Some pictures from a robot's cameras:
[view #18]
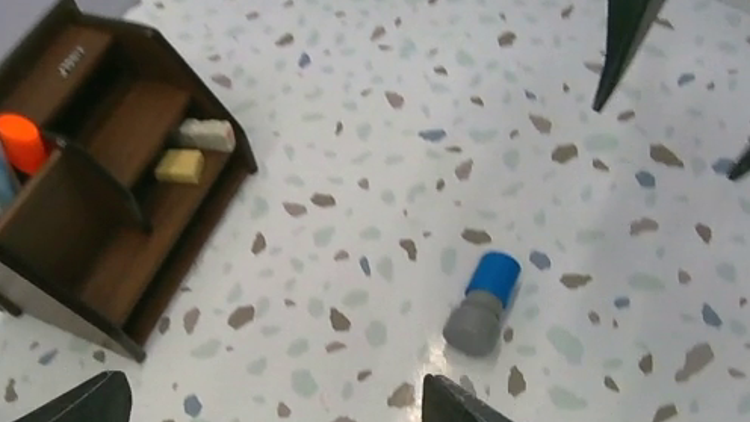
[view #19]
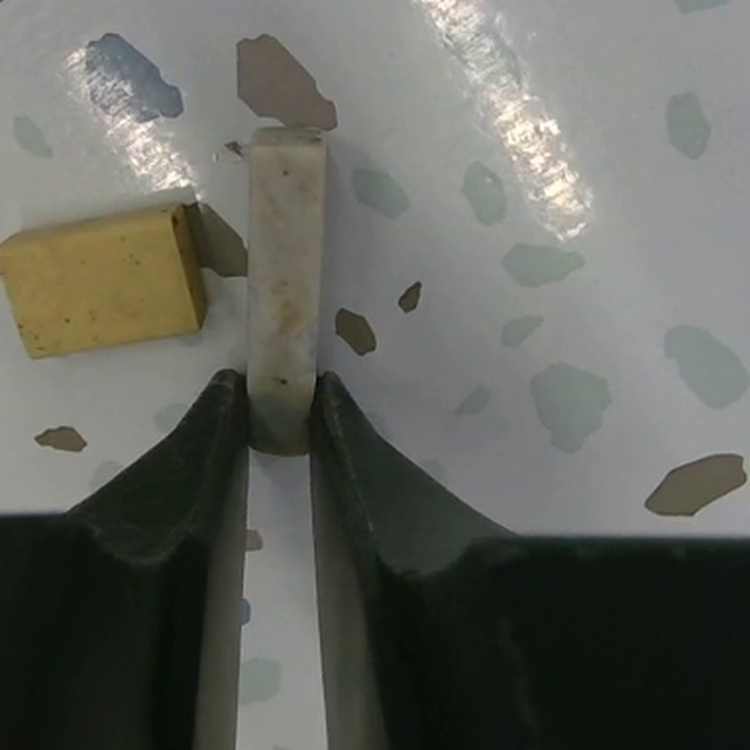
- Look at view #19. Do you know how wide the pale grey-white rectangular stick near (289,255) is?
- ~0.012 m
